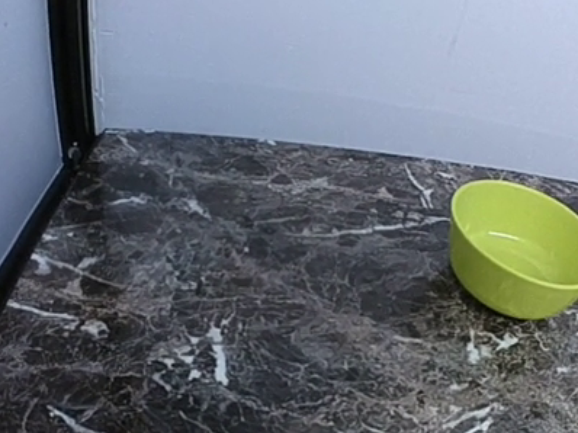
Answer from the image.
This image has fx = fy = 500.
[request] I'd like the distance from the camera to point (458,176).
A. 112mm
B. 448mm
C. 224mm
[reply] B. 448mm
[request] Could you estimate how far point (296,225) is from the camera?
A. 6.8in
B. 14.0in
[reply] B. 14.0in
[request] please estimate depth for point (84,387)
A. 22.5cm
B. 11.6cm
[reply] A. 22.5cm
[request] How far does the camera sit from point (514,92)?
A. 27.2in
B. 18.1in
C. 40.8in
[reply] B. 18.1in
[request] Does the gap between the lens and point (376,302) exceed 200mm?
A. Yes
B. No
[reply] A. Yes
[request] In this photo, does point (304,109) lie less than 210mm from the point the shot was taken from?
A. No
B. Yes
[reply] A. No
